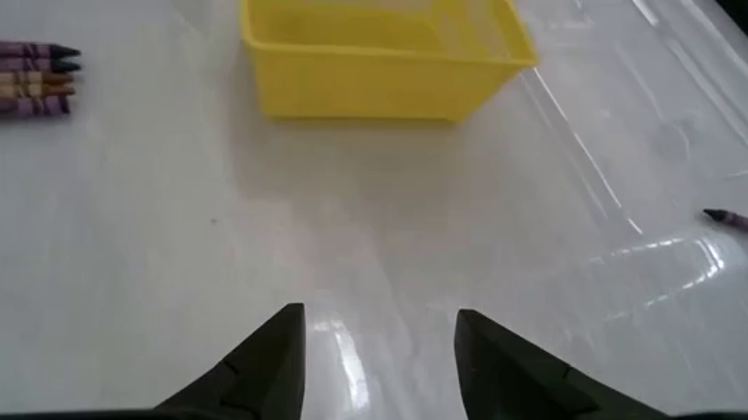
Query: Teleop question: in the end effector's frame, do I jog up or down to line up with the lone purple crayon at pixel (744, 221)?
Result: It's down in the gripper's frame.
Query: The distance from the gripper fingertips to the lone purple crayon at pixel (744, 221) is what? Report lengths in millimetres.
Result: It measures 320 millimeters.
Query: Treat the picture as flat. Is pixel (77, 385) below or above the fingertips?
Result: Pixel (77, 385) appears below the fingertips in the picture.
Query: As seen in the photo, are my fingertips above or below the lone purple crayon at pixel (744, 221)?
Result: The fingertips appear below the lone purple crayon at pixel (744, 221) in the photo.
